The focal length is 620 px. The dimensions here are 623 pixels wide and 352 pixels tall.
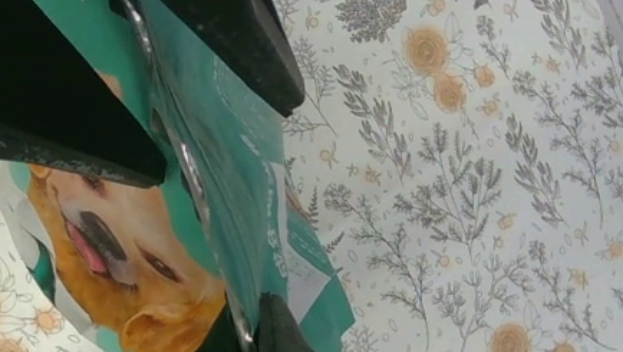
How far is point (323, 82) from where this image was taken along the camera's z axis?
0.512 m

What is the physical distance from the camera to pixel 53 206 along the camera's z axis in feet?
0.748

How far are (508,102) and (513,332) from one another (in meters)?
0.200

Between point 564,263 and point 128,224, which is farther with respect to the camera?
point 564,263

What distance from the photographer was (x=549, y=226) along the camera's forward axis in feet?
1.854

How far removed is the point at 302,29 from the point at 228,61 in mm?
406

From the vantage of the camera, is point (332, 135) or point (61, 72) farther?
point (332, 135)

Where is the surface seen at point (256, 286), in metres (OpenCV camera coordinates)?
(-0.012, 0.024, 0.133)

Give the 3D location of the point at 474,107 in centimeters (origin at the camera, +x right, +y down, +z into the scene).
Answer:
(13.8, -5.8, 55.4)

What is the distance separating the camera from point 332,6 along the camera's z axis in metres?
0.522

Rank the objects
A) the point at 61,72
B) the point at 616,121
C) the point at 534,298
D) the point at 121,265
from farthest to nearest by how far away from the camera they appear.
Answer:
the point at 616,121 > the point at 534,298 > the point at 121,265 > the point at 61,72

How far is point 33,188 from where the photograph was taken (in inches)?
9.12

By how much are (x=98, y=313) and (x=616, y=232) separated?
1.661 feet

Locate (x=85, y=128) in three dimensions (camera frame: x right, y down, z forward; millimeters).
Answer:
(-48, -10, 128)

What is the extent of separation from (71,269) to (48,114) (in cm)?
14.8

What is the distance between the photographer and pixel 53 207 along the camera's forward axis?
0.228m

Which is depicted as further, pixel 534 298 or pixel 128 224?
pixel 534 298

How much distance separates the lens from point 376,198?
517mm

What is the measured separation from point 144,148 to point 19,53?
0.120 feet

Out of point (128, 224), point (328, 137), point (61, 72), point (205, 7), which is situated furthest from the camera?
point (328, 137)

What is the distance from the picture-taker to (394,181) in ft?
1.716

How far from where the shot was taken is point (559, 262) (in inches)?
22.25

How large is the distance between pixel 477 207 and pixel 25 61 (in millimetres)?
472
